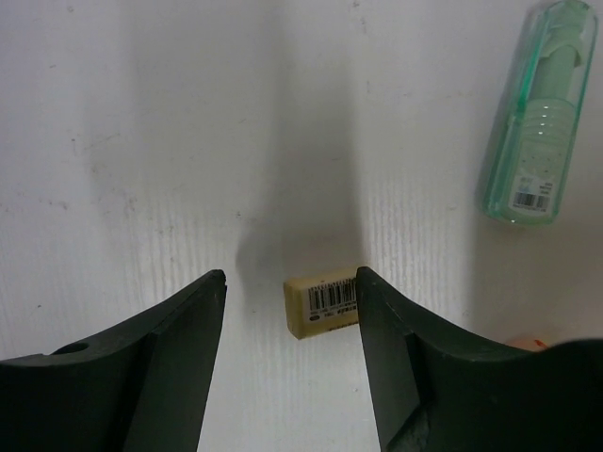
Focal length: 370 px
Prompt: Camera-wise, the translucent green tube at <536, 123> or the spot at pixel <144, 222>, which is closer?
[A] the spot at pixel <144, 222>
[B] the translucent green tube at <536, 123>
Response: [B]

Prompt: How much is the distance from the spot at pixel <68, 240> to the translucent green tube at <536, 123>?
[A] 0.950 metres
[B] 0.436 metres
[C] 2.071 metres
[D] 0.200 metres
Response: [D]

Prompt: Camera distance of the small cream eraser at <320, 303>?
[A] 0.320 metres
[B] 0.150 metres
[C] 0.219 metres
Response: [B]

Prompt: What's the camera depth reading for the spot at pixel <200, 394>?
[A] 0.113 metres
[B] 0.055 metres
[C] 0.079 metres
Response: [A]

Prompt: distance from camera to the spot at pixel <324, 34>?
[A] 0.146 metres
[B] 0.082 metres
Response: [A]

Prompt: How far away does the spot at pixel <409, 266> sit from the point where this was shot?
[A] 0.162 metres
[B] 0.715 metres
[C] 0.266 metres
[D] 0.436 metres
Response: [A]

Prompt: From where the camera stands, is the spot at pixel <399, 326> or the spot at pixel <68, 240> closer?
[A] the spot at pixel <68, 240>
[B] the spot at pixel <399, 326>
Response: [B]

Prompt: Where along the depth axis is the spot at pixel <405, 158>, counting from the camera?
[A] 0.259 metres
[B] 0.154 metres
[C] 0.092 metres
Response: [B]

